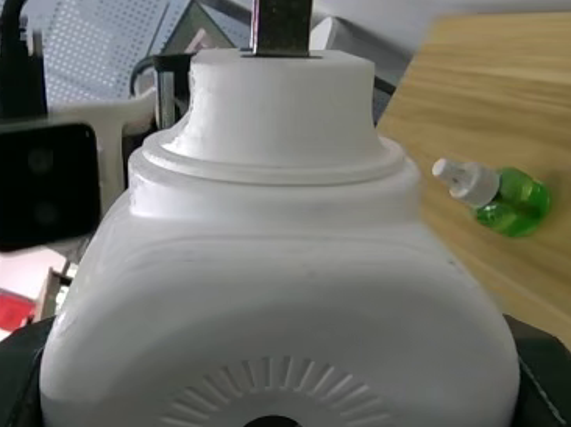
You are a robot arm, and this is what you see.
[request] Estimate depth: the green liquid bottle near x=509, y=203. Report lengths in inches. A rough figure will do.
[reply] 16
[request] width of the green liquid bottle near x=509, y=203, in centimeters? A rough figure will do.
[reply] 4
